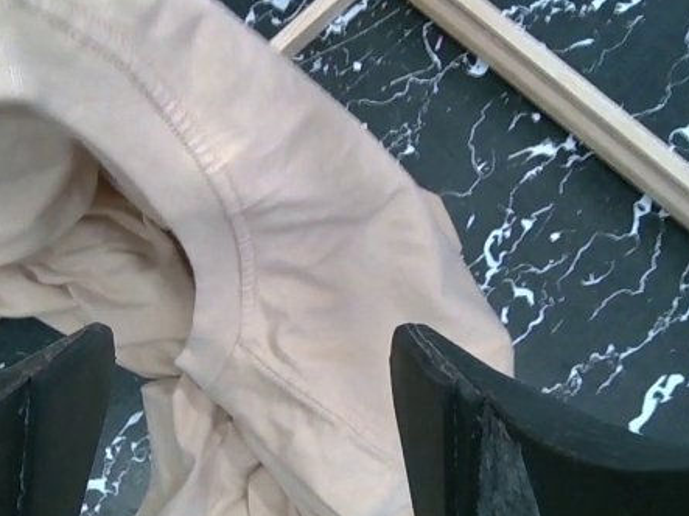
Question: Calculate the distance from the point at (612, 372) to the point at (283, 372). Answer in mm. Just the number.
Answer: 242

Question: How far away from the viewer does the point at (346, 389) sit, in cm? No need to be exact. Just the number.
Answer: 32

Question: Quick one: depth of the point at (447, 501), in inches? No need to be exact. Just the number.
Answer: 4

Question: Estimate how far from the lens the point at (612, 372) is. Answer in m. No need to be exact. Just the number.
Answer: 0.42

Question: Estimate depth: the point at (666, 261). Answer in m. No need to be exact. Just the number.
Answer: 0.45

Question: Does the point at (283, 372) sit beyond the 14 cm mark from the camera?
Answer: yes

